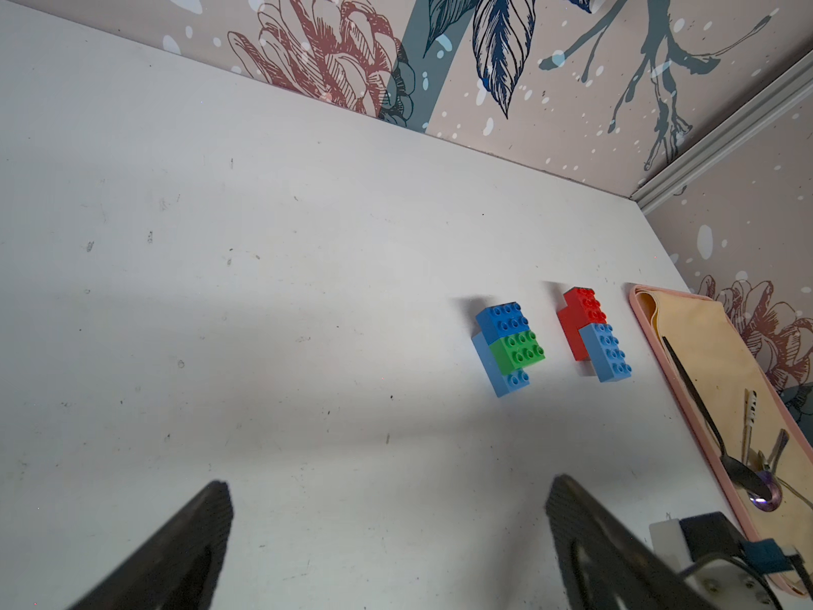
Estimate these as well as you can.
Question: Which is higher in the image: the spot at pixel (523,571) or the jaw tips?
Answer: In the image, the jaw tips appear higher than the spot at pixel (523,571).

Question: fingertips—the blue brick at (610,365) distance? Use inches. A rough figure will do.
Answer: The fingertips are 15 inches from the blue brick at (610,365).

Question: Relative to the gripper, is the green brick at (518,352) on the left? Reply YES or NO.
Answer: NO

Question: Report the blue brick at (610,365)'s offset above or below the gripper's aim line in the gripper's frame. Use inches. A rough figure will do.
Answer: The up/down move of the end effector in its own frame that lines it up with the blue brick at (610,365) is 6 inches down.

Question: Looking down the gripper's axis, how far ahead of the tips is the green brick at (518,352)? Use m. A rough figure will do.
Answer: Still 0.22 meters.

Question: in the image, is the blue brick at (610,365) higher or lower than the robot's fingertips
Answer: In the image, the blue brick at (610,365) appears higher than the robot's fingertips.

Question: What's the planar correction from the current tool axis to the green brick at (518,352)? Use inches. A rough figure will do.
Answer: The in-plane displacement from the gripper axis to the green brick at (518,352) amounts to 5 inches to the right and 4 inches down.

